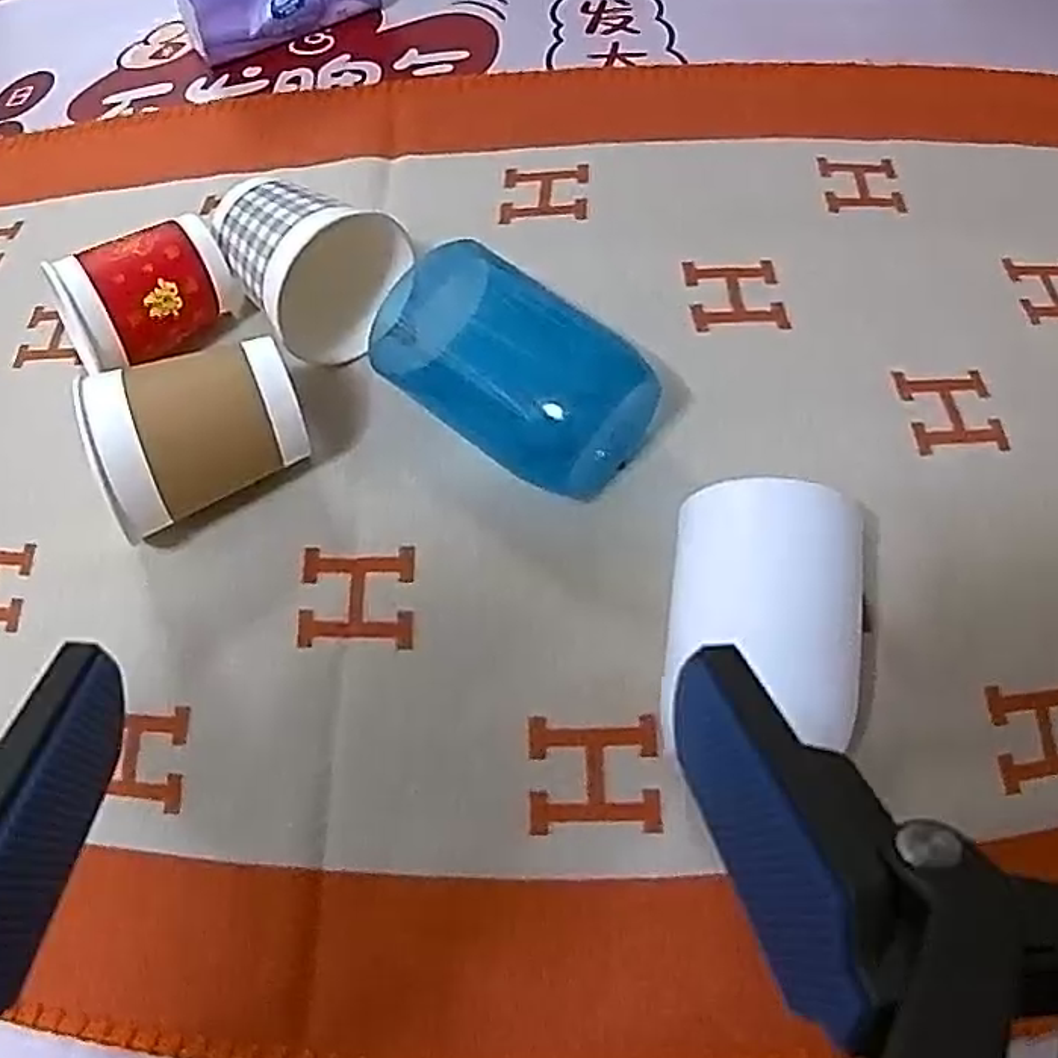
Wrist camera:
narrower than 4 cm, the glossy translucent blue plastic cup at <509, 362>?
No.
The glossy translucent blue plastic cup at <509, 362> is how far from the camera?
0.339 m, roughly.
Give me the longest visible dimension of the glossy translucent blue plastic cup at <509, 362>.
0.113 m, roughly.
